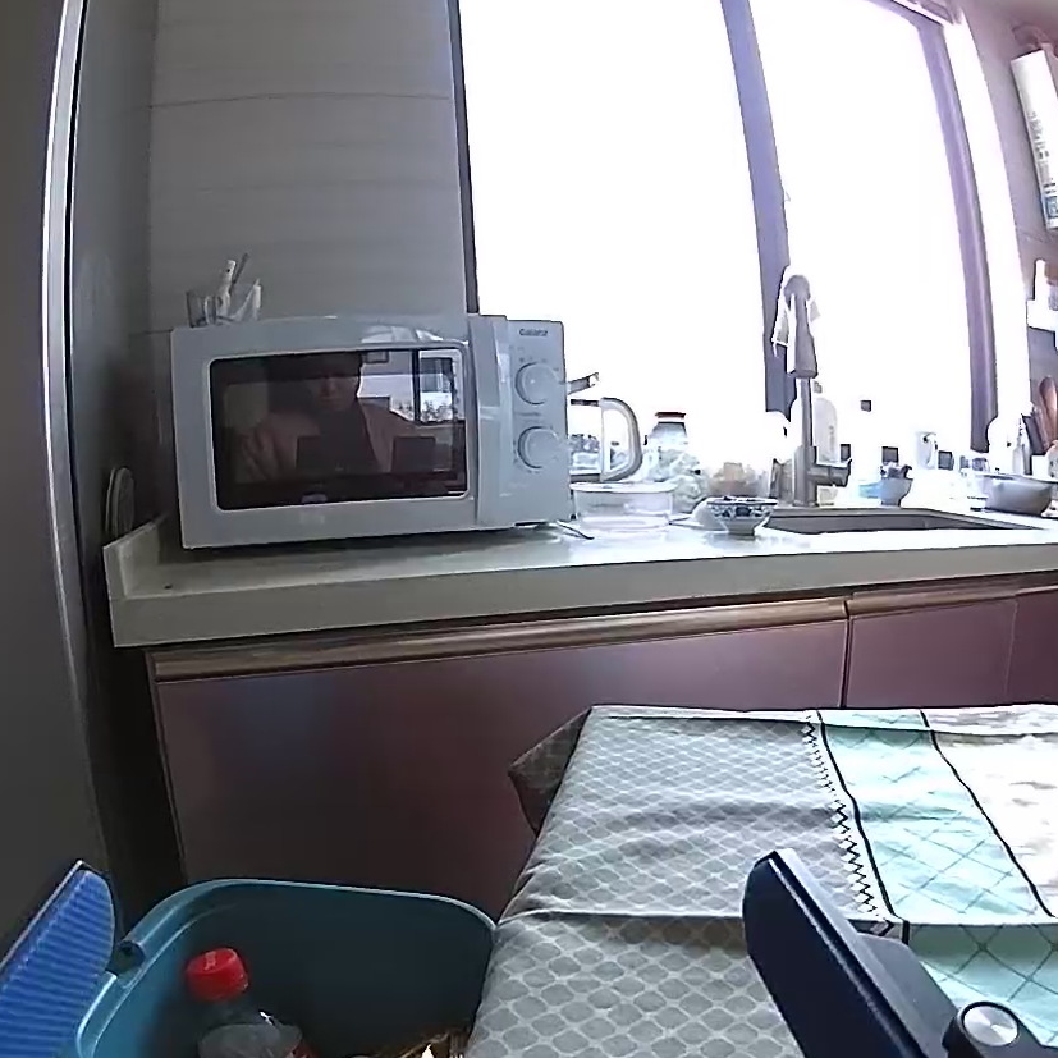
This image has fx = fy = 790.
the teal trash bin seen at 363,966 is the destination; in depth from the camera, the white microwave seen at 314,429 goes closer
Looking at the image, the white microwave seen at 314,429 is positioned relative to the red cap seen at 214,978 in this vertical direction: up.
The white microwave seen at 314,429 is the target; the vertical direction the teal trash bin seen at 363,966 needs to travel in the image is up.
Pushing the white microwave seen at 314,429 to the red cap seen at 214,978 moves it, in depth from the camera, closer
